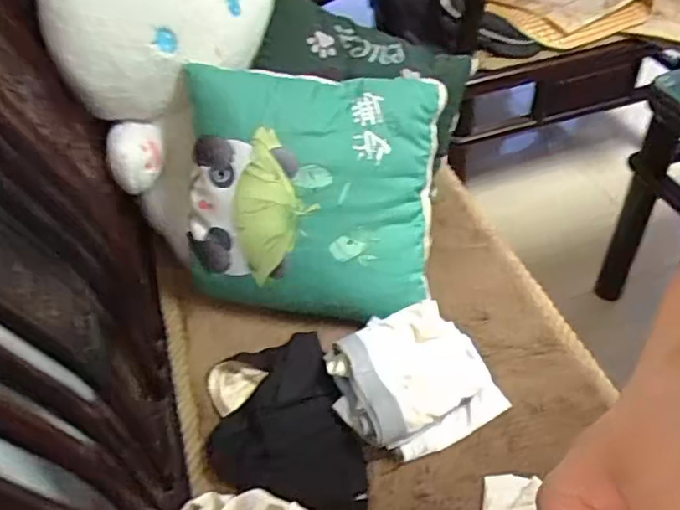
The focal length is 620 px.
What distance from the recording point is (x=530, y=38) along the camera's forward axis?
4.488ft

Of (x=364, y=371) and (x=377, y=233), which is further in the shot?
(x=377, y=233)

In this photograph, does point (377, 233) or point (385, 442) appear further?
point (377, 233)

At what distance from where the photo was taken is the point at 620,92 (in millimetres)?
1504

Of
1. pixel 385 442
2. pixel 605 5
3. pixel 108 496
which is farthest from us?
pixel 605 5

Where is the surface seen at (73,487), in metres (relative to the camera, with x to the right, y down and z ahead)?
(-0.194, 0.170, 0.457)

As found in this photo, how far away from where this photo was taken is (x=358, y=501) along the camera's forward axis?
660 millimetres

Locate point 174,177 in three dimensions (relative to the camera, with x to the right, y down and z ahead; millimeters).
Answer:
(-232, -109, 875)

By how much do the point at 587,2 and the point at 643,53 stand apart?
0.572ft

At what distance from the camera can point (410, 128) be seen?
2.642 ft

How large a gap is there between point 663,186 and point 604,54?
436mm

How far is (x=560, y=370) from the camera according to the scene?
76.5 centimetres

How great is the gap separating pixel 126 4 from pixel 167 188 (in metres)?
0.242

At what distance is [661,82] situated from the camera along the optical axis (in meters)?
1.032

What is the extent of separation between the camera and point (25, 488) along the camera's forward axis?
1.315 feet

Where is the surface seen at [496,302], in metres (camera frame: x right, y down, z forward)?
(0.212, 0.065, 0.842)

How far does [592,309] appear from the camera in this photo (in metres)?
1.398

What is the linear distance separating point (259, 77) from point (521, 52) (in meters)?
0.753

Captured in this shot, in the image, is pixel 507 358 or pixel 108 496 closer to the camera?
pixel 108 496

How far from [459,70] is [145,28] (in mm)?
507

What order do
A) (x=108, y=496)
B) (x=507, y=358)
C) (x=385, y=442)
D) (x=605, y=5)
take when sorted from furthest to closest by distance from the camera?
(x=605, y=5) > (x=507, y=358) > (x=385, y=442) > (x=108, y=496)

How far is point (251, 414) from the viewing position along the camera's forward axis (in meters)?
0.722

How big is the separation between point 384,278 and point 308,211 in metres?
0.131
